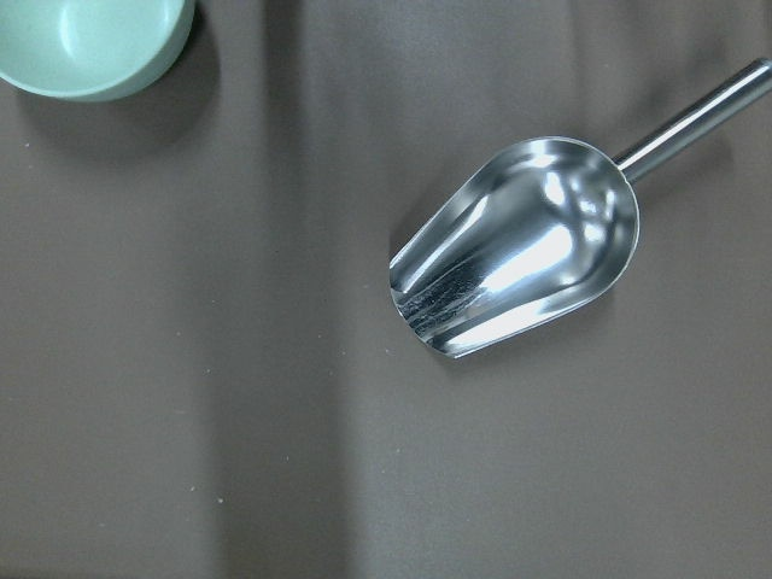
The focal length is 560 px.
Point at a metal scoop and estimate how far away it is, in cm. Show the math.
Location: (519, 247)
Endpoints: (560, 137), (626, 268)
Apparent size = √((626 - 560)² + (268 - 137)²) = 147 px
Real size ≈ 8.0 cm
Distance from the camera = focal length × real size / apparent size = 560 × 8.0 / 147 = 30.5 cm
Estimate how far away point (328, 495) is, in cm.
34.8
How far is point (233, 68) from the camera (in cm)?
35.2
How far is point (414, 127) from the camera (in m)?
0.35
